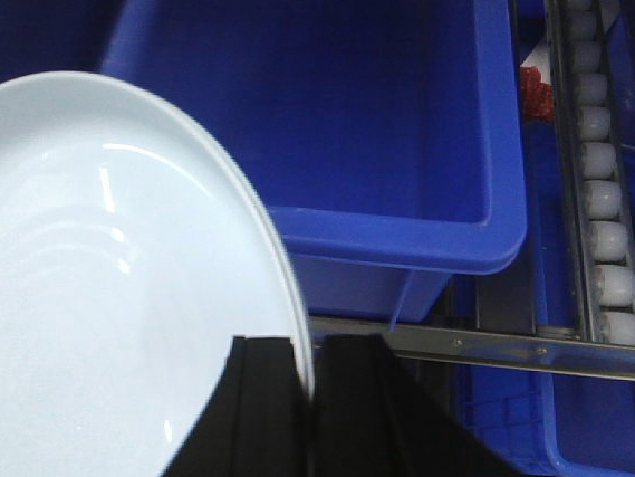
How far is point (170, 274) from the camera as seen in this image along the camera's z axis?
14.5cm

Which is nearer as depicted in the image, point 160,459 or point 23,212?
point 160,459

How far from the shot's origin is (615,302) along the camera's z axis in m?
0.412

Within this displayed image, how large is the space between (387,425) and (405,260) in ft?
0.512

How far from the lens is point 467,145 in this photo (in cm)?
28.1

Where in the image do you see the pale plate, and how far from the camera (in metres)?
(106,309), 0.151 metres

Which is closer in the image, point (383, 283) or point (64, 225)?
point (64, 225)

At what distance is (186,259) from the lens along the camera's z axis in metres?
0.143

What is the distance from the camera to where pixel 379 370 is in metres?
0.098

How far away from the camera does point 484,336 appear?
0.385 metres

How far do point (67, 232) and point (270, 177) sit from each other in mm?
290

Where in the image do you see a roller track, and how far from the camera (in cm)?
(597, 198), 43.8 cm

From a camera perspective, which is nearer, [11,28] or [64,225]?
[64,225]

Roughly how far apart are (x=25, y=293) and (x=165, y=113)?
0.239 feet

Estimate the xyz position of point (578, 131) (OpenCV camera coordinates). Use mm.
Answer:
(217, -90, 470)

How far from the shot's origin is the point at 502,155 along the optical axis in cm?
24.9

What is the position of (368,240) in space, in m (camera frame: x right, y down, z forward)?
(0.022, 0.001, 0.236)

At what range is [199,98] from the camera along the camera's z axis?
482 mm

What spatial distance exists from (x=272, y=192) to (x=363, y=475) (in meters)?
0.368
